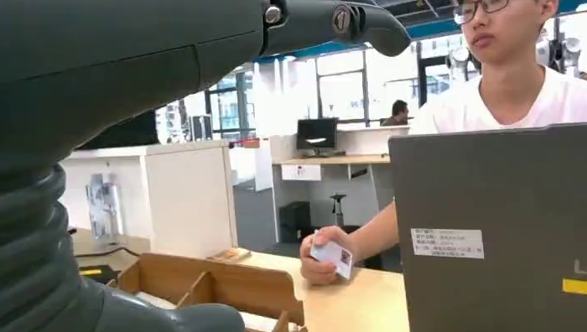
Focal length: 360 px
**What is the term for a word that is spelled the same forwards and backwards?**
A palindrome

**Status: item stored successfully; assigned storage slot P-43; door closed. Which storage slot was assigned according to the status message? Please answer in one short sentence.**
The assigned storage slot is P-43.

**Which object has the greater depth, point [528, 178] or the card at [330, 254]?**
The card at [330, 254].

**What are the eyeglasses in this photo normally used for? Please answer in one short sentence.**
They are normally used to correct the wearer's vision.

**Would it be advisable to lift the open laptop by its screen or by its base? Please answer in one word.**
Base

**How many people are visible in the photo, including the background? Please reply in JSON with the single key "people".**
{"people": 2}

